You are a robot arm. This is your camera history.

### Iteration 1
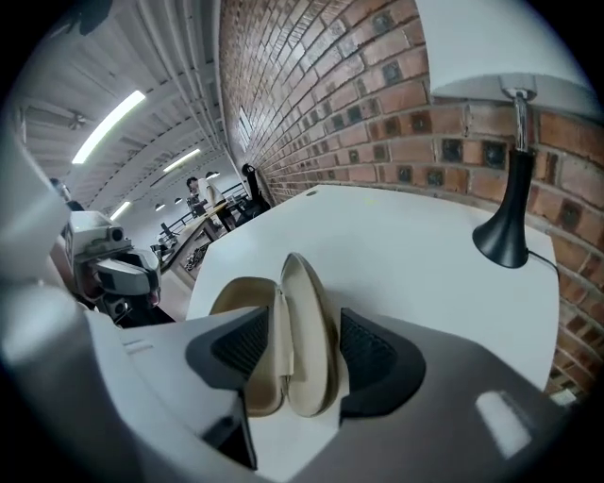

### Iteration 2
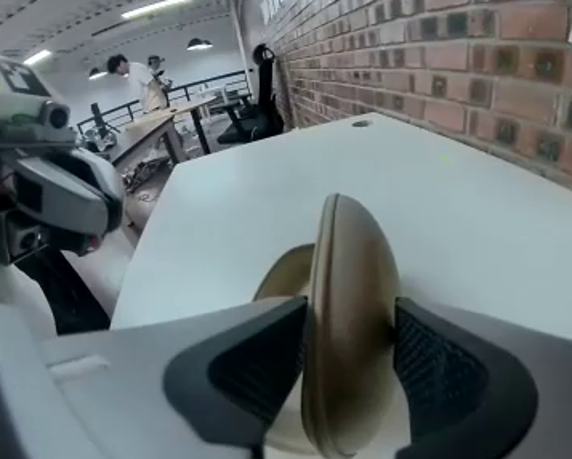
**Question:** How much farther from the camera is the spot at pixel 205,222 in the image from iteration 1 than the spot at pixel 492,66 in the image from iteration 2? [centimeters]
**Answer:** 131.2

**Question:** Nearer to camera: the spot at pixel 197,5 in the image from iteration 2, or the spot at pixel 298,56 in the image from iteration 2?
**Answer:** spot at pixel 298,56 in the image from iteration 2

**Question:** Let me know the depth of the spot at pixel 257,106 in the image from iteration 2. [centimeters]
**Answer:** 201.1

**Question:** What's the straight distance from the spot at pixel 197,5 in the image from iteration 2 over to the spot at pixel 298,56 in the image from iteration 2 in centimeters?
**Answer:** 369.3

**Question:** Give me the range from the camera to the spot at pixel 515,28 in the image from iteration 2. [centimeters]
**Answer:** 16.3

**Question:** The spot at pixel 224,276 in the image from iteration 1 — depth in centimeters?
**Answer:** 31.4

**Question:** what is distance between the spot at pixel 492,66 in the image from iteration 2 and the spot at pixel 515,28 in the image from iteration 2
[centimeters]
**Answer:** 7.2

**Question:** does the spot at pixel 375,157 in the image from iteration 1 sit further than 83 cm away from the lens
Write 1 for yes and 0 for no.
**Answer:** 0

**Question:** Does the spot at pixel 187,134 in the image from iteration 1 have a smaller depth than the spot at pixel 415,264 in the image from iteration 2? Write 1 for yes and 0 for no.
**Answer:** 0

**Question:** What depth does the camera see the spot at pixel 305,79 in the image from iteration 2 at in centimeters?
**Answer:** 124.7

